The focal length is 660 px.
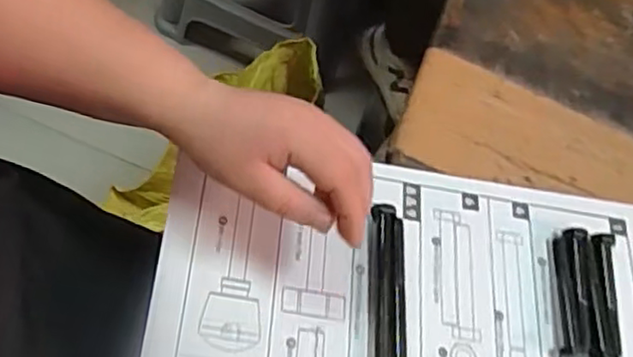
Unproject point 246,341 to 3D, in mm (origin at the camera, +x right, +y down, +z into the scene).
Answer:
(-43, 97, 392)

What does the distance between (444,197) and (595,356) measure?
5.24 inches

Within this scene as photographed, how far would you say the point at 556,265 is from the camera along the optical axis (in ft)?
1.524

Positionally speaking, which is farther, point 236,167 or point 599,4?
point 599,4

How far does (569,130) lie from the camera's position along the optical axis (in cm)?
53.8

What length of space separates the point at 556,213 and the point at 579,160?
0.069 metres

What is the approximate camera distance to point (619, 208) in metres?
0.500

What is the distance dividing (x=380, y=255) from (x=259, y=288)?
0.268ft

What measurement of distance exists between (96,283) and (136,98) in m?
0.170

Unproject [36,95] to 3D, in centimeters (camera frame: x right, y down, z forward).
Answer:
(-16.3, -4.8, 36.6)

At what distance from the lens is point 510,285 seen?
452 millimetres

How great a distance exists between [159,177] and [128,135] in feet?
0.350

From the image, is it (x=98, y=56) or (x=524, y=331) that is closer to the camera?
(x=98, y=56)

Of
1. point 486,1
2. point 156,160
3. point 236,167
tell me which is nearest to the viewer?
point 236,167

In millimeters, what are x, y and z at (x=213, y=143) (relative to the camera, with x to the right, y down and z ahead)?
(-55, -18, 343)

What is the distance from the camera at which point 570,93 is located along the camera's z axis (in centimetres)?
55.7

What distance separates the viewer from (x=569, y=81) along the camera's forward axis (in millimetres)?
564

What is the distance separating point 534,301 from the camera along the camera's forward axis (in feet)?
1.479

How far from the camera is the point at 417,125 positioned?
507mm

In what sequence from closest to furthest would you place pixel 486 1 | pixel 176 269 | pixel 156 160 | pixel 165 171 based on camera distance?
pixel 176 269
pixel 486 1
pixel 156 160
pixel 165 171

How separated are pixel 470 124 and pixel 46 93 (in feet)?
1.025

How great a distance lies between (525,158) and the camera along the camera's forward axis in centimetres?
51.5

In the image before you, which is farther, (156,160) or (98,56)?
(156,160)
